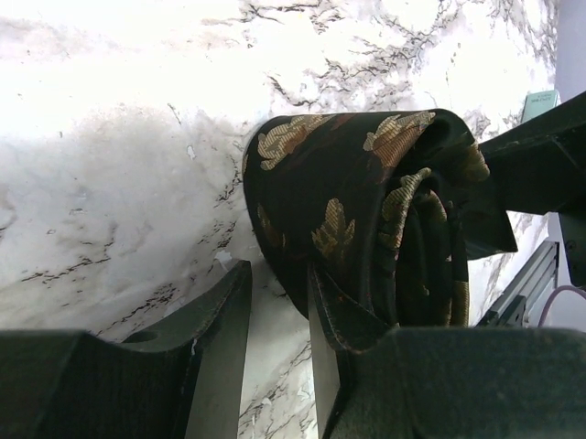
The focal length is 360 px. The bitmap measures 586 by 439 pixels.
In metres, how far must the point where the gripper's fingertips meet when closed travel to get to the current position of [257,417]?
0.076

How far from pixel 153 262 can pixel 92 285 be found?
2.0 cm

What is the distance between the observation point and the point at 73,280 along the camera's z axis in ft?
0.357

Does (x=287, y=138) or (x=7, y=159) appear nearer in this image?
(x=7, y=159)

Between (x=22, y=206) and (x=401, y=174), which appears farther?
(x=401, y=174)

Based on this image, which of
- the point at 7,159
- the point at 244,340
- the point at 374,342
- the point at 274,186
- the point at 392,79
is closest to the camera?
the point at 374,342

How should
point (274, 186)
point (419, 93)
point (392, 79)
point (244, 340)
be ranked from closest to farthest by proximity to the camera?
point (244, 340) < point (274, 186) < point (392, 79) < point (419, 93)

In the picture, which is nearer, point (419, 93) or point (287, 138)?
point (287, 138)

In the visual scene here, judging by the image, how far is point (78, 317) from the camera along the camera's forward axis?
0.111 meters

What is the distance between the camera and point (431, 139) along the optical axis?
0.398 feet

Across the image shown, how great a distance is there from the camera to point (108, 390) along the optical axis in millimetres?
40

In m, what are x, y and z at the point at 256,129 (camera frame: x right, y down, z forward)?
(-0.017, -0.040, 0.153)

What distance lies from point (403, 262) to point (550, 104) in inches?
15.84

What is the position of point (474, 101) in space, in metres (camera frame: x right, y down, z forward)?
(0.162, -0.110, 0.322)

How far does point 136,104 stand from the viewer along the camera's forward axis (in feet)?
0.385

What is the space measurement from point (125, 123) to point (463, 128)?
111 mm

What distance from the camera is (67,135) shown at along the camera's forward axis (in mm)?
104

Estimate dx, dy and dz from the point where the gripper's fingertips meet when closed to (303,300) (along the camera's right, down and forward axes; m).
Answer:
(0.010, 0.014, 0.006)

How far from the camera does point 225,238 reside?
0.482 ft

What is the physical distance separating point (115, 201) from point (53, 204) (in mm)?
17

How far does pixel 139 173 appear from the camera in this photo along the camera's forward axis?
0.394ft

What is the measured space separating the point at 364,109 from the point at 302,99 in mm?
51

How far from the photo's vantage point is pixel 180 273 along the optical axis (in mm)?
134

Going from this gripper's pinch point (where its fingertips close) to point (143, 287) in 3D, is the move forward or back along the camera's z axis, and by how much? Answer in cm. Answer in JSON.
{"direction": "back", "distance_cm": 2.5}

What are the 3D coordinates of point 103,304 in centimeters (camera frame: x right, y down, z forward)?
(-6.3, 2.6, 11.5)

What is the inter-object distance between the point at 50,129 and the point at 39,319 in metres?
0.055

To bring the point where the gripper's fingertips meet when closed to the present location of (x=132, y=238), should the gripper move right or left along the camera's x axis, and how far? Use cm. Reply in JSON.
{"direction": "left", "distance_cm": 4.8}
